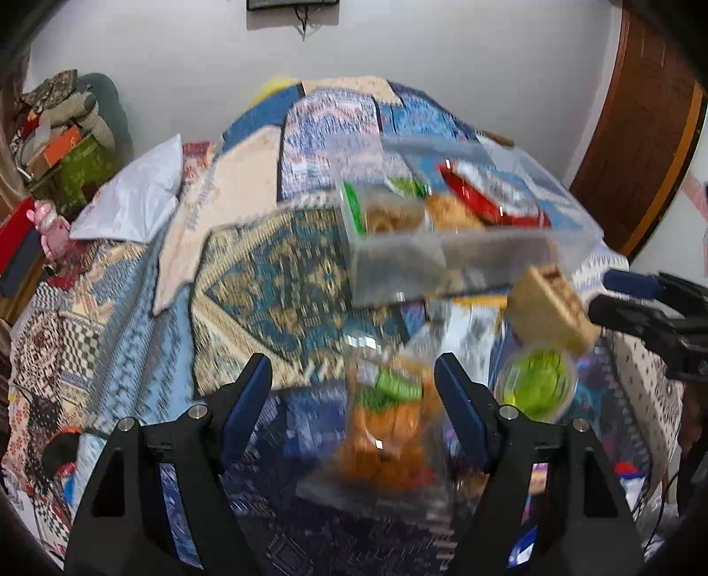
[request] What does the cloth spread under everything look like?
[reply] It is a patchwork of differently patterned pieces, many of them blue with ornate designs.
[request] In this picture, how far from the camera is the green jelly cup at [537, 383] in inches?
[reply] 5.1
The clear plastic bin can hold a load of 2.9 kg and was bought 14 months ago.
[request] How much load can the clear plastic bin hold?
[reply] 2.9 kg
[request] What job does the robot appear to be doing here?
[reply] Probably picking up or packing food items.
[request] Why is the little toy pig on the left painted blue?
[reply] The little pig on the left is pink, not blue.
